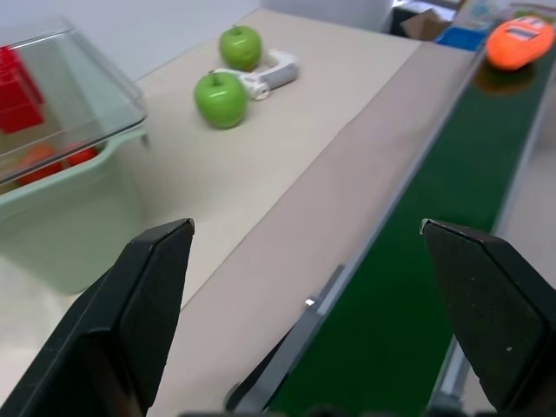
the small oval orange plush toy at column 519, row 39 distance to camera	44 centimeters
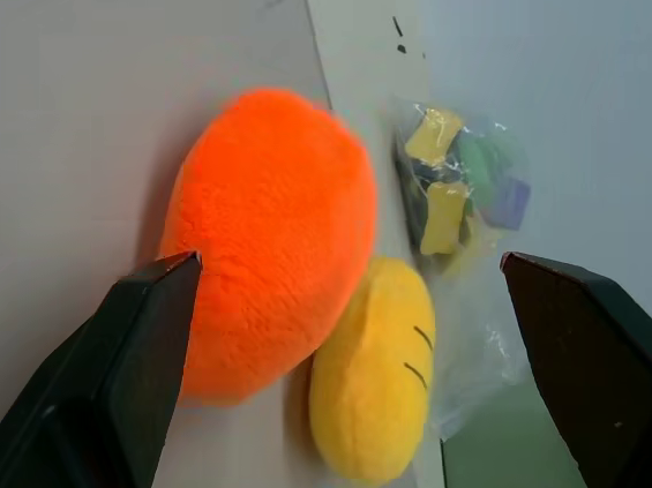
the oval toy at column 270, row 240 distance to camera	12 centimeters
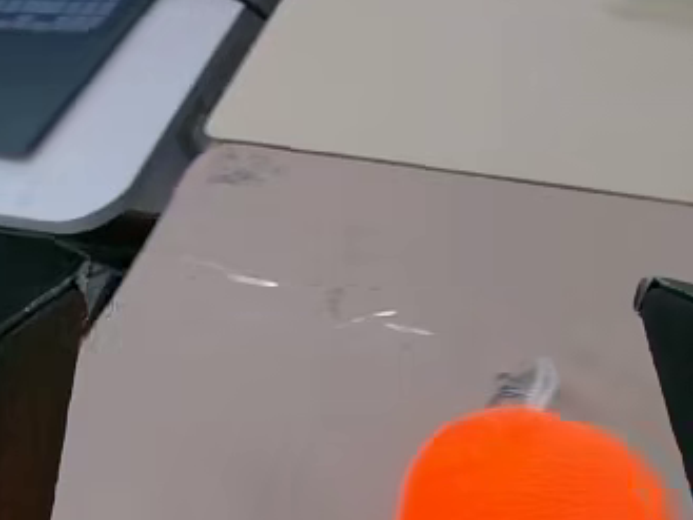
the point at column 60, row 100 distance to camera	60 centimeters
